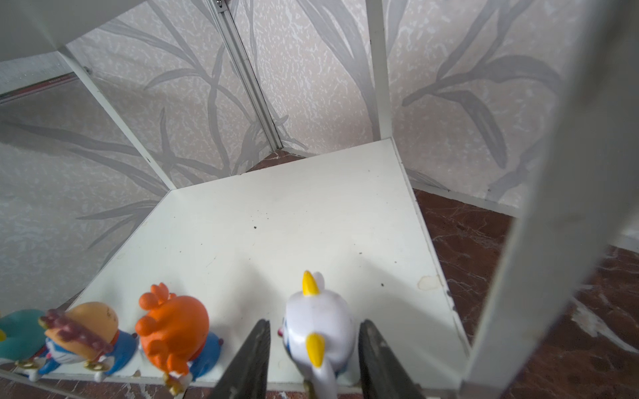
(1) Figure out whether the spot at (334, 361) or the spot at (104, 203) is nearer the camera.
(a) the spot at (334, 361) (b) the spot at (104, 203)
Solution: a
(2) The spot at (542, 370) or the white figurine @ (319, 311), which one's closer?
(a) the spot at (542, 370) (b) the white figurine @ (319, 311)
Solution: b
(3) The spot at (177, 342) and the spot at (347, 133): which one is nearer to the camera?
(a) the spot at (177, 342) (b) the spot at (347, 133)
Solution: a
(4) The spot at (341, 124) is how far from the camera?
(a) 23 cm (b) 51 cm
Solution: b
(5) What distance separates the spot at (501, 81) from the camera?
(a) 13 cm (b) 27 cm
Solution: b
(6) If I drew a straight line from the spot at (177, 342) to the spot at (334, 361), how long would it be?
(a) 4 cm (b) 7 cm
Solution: b
